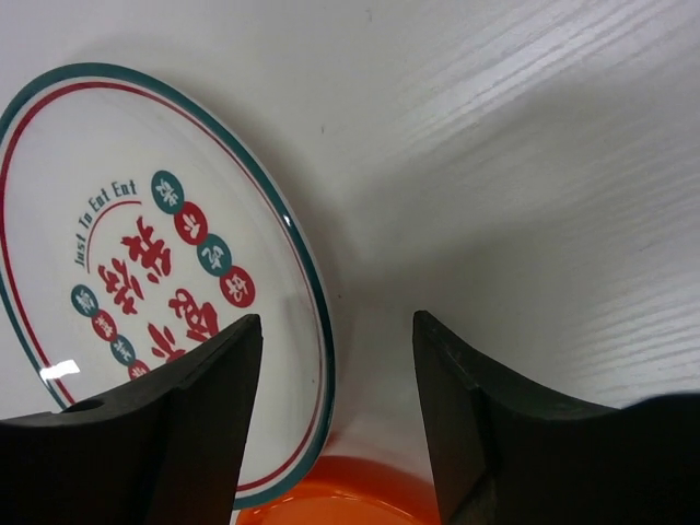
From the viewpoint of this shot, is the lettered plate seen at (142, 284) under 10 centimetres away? no
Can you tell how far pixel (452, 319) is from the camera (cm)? 14.8 centimetres
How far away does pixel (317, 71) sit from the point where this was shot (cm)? 14.1 centimetres
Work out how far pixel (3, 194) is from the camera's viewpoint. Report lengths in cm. 22.6 centimetres
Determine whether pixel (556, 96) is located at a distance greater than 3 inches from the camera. yes
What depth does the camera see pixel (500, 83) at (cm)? 11.9 centimetres
